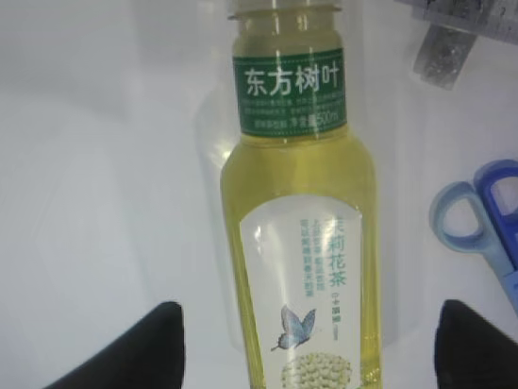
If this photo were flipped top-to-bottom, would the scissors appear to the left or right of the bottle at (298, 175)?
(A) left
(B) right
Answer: (B) right
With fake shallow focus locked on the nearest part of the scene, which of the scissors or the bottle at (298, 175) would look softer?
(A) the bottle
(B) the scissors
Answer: (B) the scissors
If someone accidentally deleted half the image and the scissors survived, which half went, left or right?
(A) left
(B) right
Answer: (A) left
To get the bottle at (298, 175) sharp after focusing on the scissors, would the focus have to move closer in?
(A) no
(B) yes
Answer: (B) yes
